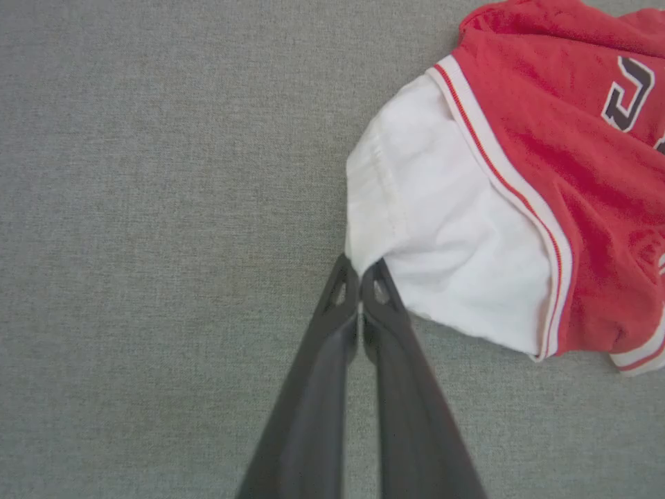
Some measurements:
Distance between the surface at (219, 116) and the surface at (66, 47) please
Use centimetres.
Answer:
10.5 centimetres
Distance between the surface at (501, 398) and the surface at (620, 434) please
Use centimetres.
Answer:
6.9 centimetres
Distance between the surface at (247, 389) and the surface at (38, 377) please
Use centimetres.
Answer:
10.0 centimetres
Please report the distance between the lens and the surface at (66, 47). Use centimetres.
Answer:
19.1 centimetres
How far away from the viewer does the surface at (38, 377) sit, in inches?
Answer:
6.4 inches
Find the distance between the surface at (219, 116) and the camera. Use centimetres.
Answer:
18.1 centimetres
